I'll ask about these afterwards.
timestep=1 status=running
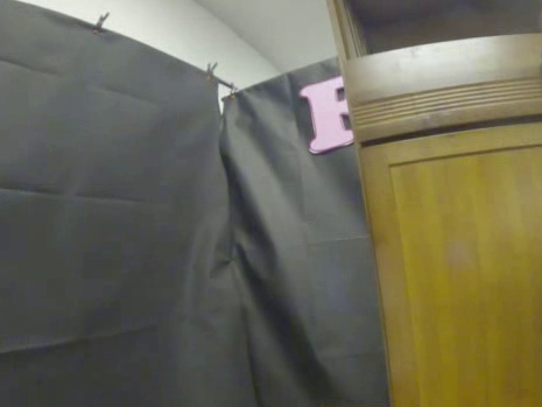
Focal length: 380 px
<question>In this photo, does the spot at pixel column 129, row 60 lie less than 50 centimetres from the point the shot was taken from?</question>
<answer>No</answer>
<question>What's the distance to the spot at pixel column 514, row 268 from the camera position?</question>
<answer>26.9 centimetres</answer>
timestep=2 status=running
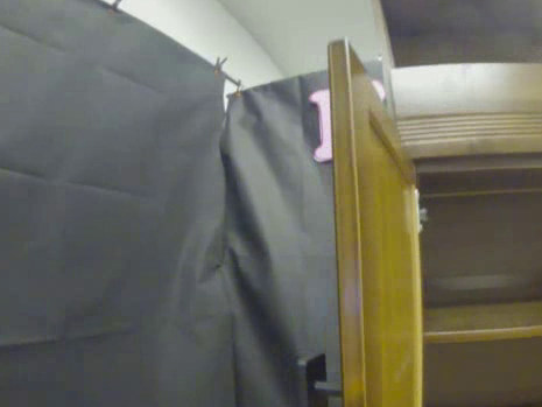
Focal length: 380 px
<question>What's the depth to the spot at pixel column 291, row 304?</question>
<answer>56.3 centimetres</answer>
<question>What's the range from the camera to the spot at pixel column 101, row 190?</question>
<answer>45.2 centimetres</answer>
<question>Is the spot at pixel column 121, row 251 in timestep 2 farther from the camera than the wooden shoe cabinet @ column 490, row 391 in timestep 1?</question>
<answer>Yes</answer>
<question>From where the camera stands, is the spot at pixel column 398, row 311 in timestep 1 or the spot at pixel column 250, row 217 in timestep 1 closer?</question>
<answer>The spot at pixel column 398, row 311 in timestep 1</answer>
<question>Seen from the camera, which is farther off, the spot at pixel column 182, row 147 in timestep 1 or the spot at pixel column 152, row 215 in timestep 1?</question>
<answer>The spot at pixel column 182, row 147 in timestep 1</answer>
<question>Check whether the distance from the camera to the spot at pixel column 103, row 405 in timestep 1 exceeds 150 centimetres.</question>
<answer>No</answer>
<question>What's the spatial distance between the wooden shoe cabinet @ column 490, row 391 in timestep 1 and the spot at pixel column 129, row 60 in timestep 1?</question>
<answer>123.7 centimetres</answer>
